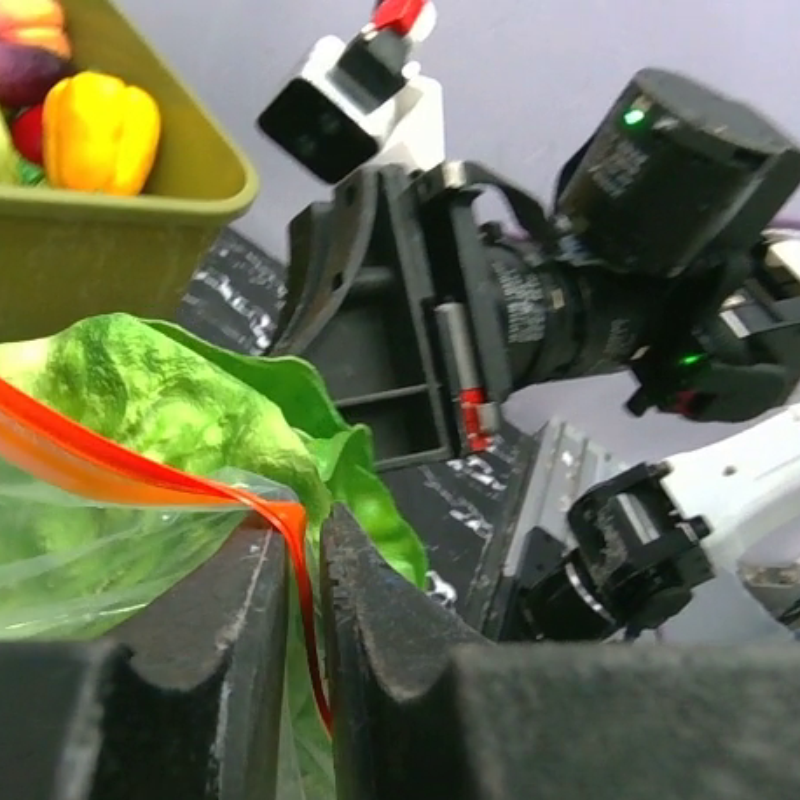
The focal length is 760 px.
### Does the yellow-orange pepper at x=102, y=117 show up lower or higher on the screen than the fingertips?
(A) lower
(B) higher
(B)

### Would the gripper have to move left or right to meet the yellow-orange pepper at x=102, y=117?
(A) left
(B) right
(A)

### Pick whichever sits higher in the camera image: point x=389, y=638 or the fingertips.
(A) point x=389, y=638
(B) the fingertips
(B)

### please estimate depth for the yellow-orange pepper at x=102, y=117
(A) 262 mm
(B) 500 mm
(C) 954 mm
(B)

